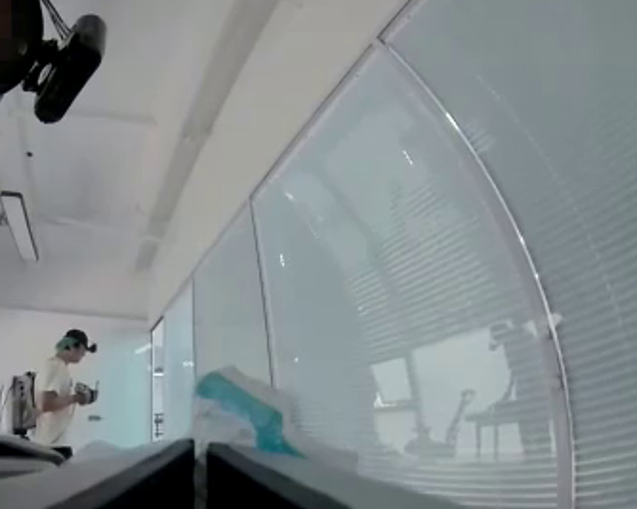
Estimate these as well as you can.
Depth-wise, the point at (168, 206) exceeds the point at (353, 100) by 189 centimetres.
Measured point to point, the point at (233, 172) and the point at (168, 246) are 174 centimetres apart.
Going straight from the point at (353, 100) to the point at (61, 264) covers 443 centimetres.
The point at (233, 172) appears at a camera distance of 207 centimetres.
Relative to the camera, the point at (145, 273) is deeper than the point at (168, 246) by 89 centimetres.
